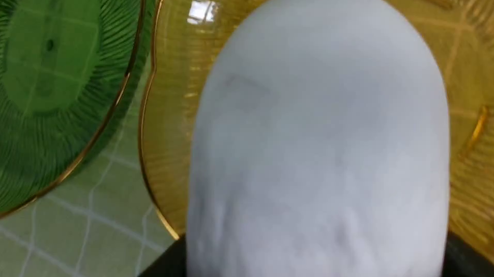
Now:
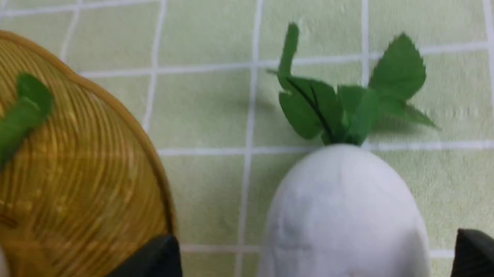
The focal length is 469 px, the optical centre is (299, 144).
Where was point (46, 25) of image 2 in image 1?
out of view
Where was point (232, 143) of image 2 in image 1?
out of view
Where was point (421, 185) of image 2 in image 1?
out of view
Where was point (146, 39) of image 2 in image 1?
out of view
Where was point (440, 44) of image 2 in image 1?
out of view
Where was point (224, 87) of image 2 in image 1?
out of view
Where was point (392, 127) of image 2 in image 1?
out of view
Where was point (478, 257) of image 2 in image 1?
on the gripper
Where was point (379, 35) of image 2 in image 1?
out of view
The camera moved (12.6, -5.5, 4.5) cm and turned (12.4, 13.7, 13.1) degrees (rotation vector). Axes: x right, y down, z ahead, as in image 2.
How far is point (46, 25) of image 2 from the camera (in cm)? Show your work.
Match in image 1: out of view, so can't triangulate
Depth by eye ≈ 24.5 cm
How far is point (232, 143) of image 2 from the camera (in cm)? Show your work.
Match in image 1: out of view, so can't triangulate
Depth by eye ≈ 20.2 cm
